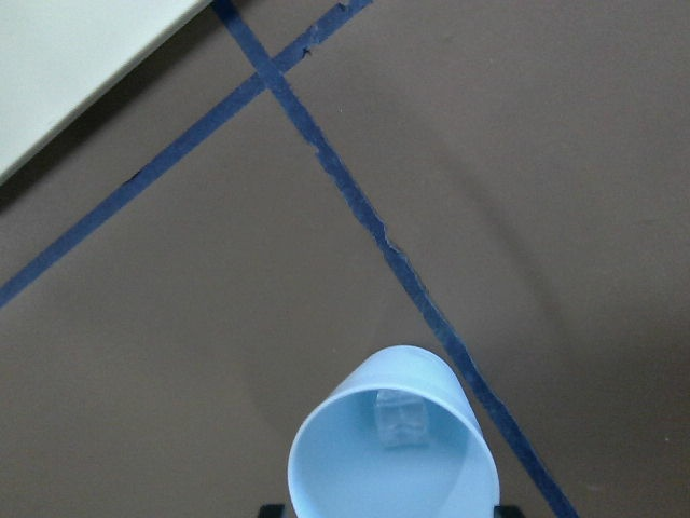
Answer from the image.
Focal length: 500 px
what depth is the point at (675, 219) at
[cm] I'd estimate 22.5 cm.
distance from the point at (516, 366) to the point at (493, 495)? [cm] About 8.3 cm.
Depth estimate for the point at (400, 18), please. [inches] 9.3 in or so.
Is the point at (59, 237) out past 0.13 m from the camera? yes
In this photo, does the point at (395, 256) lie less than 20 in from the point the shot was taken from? yes
